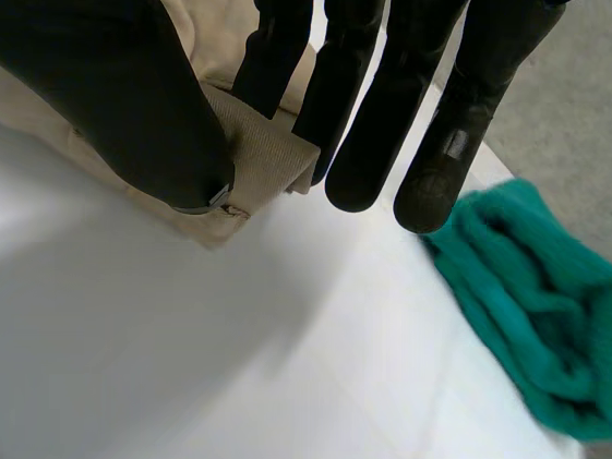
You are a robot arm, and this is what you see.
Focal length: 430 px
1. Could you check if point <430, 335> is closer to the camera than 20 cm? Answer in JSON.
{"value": false}
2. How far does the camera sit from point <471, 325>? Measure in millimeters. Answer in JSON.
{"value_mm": 287}
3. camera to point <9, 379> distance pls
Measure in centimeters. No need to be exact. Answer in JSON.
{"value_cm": 12}
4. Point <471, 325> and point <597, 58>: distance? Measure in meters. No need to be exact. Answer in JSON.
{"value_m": 0.45}
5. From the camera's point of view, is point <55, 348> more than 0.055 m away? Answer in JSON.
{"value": true}
